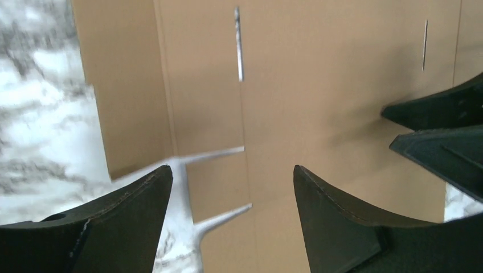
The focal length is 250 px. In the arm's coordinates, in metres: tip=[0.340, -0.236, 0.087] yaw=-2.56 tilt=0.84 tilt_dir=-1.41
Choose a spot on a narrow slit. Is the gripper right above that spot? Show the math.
Narrow slit: at (242, 76)
Where the gripper would land: (200, 151)
Gap right in the picture ~ 0.039 m
Gap up in the picture ~ 0.064 m
Picture right, in the arm's axes = (cos(yaw), sin(yaw)) = (cos(-2.56), sin(-2.56)) = (-0.836, -0.549)
Picture up, in the arm's axes = (-sin(yaw), cos(yaw)) = (0.549, -0.836)
Move = gap right * picture right + gap up * picture up = 0.039 * (-0.836, -0.549) + 0.064 * (0.549, -0.836) = (0.003, -0.075) m
Goal = tip + move = (0.340, -0.236) + (0.003, -0.075) = (0.343, -0.311) m
Length of the move = sqrt(0.003**2 + (-0.075)**2) = 0.075 m
Lined up (within 0.02 m)? 0.075 >= 0.02, so no
